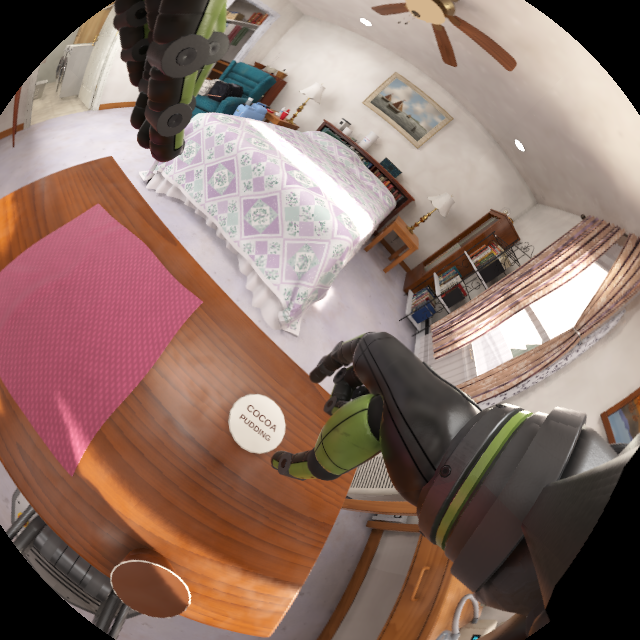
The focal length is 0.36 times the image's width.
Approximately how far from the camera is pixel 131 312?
19.9cm

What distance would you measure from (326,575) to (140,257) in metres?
1.46

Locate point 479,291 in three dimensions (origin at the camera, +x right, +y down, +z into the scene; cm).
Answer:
(166.7, -29.8, 197.8)

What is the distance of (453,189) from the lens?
7.794 ft

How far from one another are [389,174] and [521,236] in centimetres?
182.3

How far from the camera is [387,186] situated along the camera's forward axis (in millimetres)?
2532

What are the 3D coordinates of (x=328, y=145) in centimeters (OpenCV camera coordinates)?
(9.3, -190.3, 199.0)

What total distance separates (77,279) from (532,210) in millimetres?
3894

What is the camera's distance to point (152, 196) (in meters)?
1.09

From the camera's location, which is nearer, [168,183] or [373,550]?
[373,550]

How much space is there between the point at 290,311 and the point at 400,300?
1.82 meters

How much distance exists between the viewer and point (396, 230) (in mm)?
2379

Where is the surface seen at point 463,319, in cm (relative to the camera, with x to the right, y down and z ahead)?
(125.5, -0.4, 173.2)

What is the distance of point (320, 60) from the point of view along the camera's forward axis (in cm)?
180.8

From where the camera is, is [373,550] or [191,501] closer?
[191,501]

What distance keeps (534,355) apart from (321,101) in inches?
152.30

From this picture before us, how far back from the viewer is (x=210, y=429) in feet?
0.67

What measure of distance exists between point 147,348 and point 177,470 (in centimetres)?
13.1

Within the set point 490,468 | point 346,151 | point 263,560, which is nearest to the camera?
point 490,468

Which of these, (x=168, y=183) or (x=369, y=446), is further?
(x=168, y=183)

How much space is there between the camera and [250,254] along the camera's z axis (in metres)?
1.19

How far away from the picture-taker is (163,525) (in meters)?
0.12

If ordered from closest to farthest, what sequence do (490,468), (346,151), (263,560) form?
(490,468) → (263,560) → (346,151)
